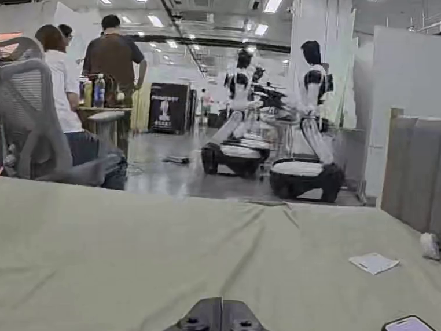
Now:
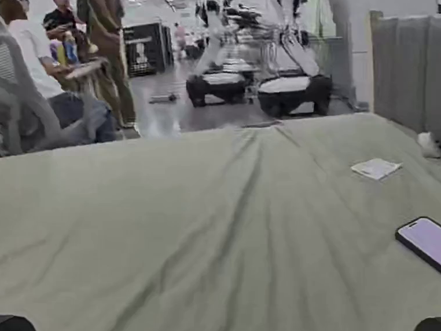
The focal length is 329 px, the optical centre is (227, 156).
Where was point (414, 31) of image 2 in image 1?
[431, 132]
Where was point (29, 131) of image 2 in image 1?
[40, 160]
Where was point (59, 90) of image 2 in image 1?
[79, 128]
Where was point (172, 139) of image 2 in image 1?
[178, 200]
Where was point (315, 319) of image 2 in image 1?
out of view
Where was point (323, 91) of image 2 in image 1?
[334, 180]
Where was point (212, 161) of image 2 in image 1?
[212, 229]
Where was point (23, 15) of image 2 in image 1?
[61, 47]
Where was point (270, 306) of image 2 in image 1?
out of view
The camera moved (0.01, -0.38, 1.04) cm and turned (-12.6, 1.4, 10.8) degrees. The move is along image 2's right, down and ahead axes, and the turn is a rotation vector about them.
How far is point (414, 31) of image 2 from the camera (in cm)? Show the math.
Same point in image 1: (431, 132)
Lens distortion: too large to triangulate
Depth ≈ 80.7 cm
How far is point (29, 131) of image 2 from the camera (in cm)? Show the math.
Same point in image 1: (40, 160)
Lens distortion: too large to triangulate
Depth ≈ 129.3 cm
